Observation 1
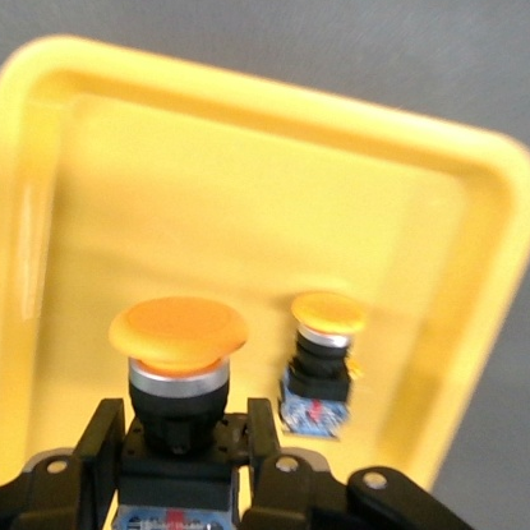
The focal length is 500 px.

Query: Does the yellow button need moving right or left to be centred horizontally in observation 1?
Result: right
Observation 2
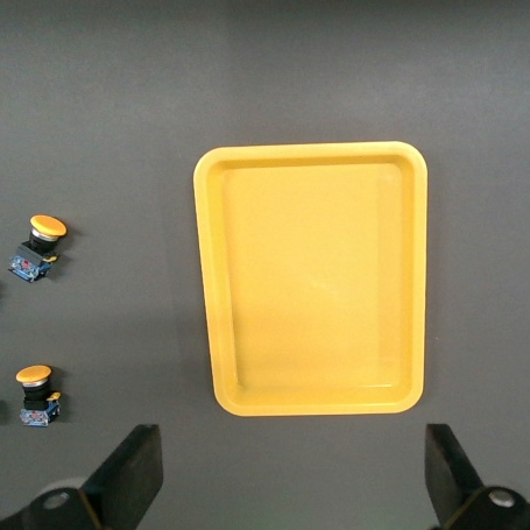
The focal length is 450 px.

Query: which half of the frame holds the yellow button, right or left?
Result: left
